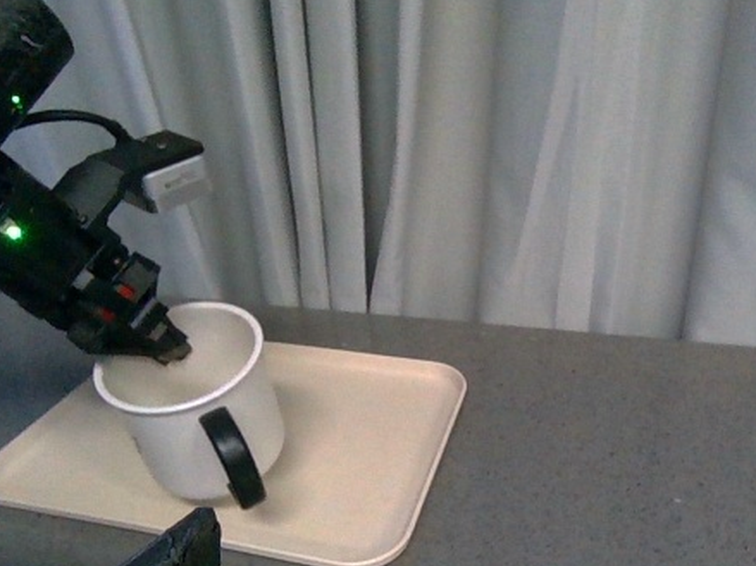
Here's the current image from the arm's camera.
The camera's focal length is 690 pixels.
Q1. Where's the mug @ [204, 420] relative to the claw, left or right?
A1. I'd say left.

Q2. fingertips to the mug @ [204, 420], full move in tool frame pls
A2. Shift 5.8 inches left, 5.7 inches down and 9.6 inches forward.

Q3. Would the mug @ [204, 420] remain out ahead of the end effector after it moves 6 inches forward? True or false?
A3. True.

